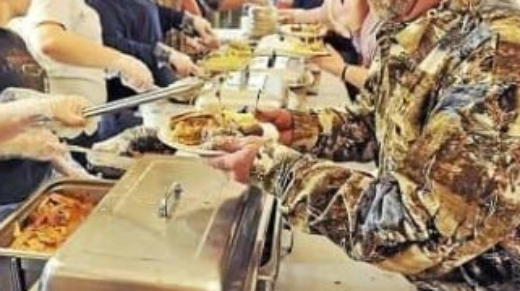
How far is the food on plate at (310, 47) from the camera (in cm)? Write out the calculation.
Endpoints: (291, 48), (325, 48)
True size ≈ 16.5 cm
Apparent size = 325 - 291 = 34 px
Focal length ≈ 630 px
Depth = focal length * true size / apparent size = 630 * 16.5 / 34 = 305.7 cm
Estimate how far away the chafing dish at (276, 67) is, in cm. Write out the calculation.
Endpoints: (249, 63), (312, 76)
True size ≈ 25.4 cm
Apparent size = sqrt((312 - 249)^2 + (76 - 63)^2) = 64 px
Depth = focal length * true size / apparent size = 630 * 25.4 / 64 = 250.0 cm
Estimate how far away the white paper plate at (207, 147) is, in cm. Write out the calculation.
Endpoints: (156, 134), (276, 138)
True size ≈ 22.9 cm
Apparent size = sqrt((276 - 156)^2 + (138 - 134)^2) = 120 px
Depth = focal length * true size / apparent size = 630 * 22.9 / 120 = 120.2 cm
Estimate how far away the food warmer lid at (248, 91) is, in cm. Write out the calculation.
Endpoints: (196, 97), (290, 93)
True size ≈ 29.0 cm
Apparent size = sqrt((290 - 196)^2 + (97 - 93)^2) = 94 px
Depth = focal length * true size / apparent size = 630 * 29.0 / 94 = 194.4 cm
